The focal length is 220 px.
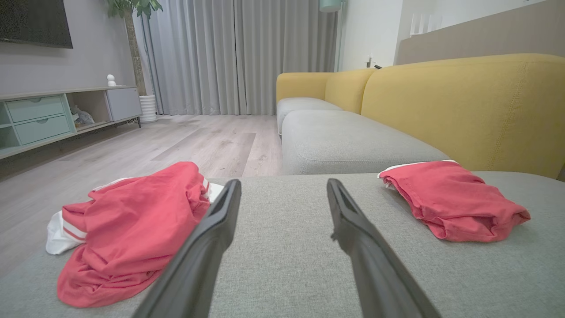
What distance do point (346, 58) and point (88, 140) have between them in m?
3.18

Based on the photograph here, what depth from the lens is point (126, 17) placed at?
2.51 m

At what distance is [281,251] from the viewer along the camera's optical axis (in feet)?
0.84

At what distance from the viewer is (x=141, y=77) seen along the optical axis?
2817mm

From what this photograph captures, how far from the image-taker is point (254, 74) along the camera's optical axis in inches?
136.80

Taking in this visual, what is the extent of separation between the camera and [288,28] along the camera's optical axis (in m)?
3.28

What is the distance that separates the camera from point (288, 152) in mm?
938

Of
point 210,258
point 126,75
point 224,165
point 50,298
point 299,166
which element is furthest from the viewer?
point 126,75

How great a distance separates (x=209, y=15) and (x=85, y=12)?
1563mm

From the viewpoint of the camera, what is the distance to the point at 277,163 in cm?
158.5

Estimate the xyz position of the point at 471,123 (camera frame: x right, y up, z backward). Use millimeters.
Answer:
(644, 161, -717)

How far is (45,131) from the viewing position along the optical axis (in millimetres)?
1485

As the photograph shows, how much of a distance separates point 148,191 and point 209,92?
3614mm

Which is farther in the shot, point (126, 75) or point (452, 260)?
point (126, 75)

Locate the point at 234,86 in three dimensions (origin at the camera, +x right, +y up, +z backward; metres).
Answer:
(-0.791, 1.368, -3.516)

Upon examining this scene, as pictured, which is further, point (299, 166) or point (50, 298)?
point (299, 166)

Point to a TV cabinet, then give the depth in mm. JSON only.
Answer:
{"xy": [53, 115], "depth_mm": 1538}

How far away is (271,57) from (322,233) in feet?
11.95
